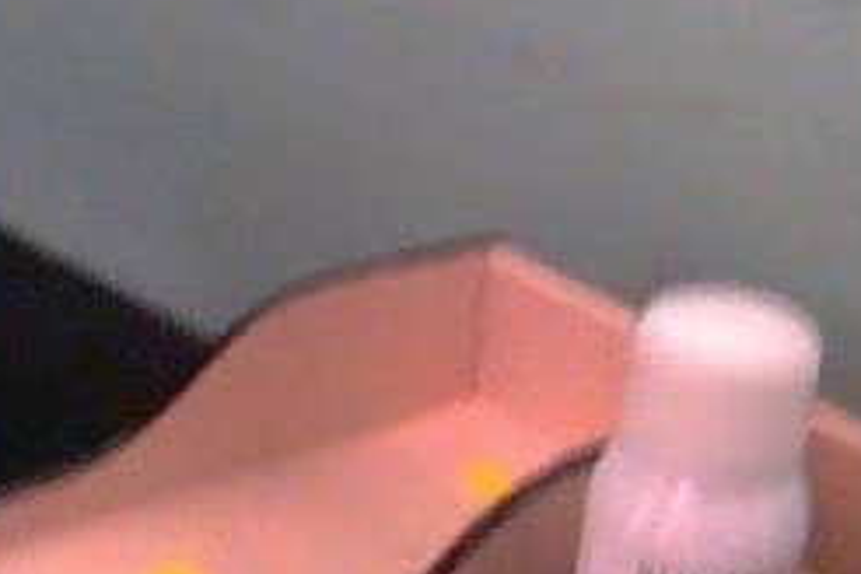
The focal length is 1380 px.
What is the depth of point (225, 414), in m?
0.395
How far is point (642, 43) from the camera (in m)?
0.457
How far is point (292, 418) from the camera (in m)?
0.411
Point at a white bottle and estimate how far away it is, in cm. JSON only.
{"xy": [691, 544], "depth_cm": 25.6}
